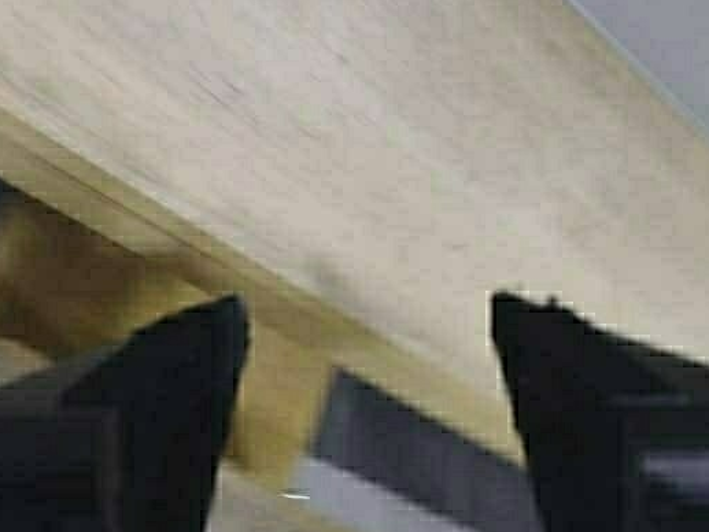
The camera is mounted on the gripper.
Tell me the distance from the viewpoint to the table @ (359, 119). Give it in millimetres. 717 millimetres
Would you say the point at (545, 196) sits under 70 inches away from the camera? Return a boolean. True
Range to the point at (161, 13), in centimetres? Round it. 63 centimetres
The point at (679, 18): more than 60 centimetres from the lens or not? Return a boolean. True
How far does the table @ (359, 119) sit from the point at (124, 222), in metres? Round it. 0.21 metres
